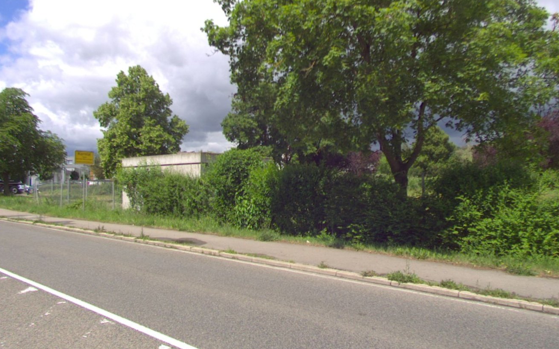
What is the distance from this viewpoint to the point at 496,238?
9276mm

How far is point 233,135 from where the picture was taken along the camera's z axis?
40.8 metres

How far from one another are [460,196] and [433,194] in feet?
1.91

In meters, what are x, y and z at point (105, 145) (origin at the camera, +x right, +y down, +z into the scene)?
(-14.96, -2.44, 35.99)

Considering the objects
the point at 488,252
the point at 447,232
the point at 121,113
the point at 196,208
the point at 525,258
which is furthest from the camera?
the point at 121,113

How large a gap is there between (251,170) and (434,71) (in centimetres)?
739

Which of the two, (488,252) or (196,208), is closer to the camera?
(488,252)

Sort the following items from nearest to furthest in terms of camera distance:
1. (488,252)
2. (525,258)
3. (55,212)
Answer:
1. (525,258)
2. (488,252)
3. (55,212)

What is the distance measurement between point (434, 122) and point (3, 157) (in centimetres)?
4105

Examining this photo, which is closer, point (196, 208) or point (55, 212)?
point (196, 208)

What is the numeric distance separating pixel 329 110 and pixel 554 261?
6.78 metres

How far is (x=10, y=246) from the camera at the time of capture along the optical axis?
10255 mm

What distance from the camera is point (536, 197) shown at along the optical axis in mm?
8940

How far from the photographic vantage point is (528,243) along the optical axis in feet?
29.4

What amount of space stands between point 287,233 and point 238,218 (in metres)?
2.12

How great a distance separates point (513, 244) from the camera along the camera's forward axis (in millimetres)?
9081

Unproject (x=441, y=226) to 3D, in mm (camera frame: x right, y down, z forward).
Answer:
(3712, 1156, 10000)

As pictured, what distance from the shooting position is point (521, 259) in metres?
8.49

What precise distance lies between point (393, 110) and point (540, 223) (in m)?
3.84

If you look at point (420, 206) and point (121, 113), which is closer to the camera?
point (420, 206)

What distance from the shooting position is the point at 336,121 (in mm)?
14460

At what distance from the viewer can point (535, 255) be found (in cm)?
854

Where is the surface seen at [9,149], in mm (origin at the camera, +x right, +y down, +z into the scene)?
(-24686, -2238, 37893)
